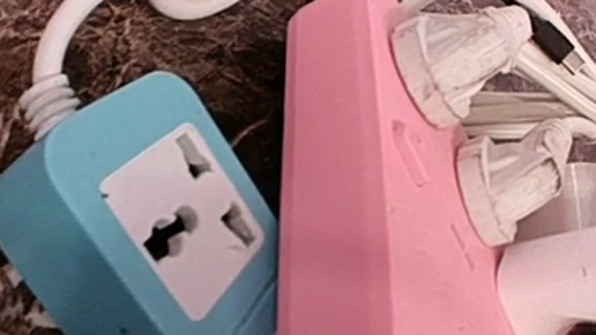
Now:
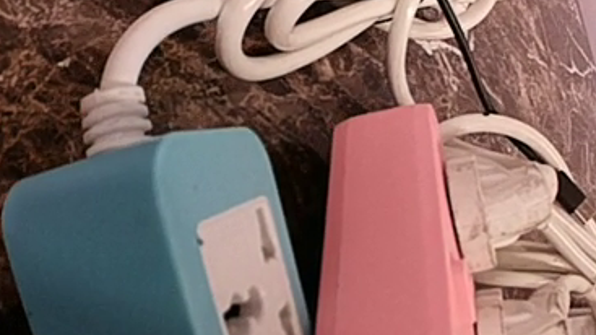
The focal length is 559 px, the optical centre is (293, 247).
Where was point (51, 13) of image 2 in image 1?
out of view
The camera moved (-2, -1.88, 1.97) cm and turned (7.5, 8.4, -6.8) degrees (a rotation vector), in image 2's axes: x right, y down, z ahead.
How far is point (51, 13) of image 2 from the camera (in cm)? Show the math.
Match in image 1: out of view, so can't triangulate
Depth by eye ≈ 11.7 cm
